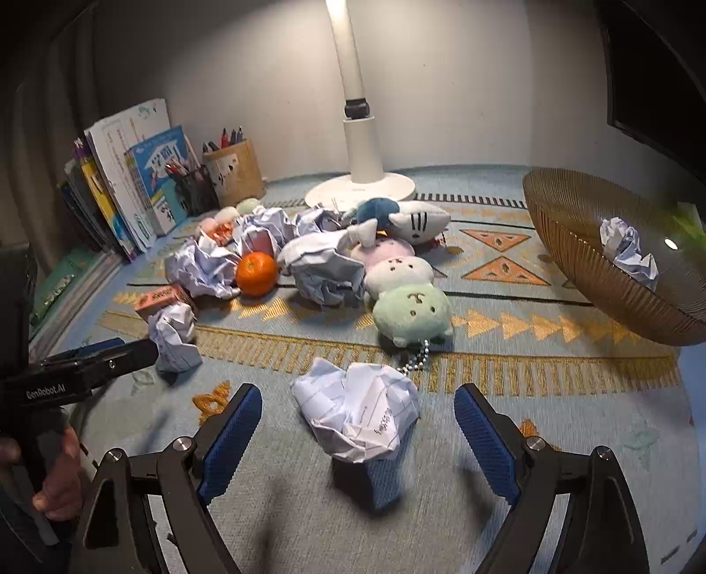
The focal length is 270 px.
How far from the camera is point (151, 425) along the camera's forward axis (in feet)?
0.505

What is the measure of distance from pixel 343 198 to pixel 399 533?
1.171ft

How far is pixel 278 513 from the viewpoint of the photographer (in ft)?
0.364

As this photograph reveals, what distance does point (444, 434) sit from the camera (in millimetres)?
132

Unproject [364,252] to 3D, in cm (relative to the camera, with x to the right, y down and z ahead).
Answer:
(0.7, -4.8, 21.5)

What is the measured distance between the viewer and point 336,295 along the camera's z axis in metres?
0.203

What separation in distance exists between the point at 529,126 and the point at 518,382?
40.9 cm

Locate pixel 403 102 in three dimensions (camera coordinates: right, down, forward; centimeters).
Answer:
(7.7, -32.8, 32.9)

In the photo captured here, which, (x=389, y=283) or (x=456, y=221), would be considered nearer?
(x=389, y=283)

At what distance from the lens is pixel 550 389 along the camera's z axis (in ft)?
0.440

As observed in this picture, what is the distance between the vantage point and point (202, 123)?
40.2 centimetres

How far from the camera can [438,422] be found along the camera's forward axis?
0.452 ft

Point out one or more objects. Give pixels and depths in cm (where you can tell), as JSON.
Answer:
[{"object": "brown ribbed bowl", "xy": [574, 230]}, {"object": "smaller paper ball", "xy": [358, 413], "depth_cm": 12.5}, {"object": "orange", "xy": [257, 274], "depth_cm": 22.1}]

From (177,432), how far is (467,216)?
36.3 centimetres

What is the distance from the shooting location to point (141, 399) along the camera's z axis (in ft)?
0.564

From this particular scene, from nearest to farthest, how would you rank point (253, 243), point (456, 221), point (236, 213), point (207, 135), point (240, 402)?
point (240, 402)
point (253, 243)
point (456, 221)
point (236, 213)
point (207, 135)

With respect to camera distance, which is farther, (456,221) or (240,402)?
(456,221)

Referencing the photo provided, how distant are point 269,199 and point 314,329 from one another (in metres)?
0.342
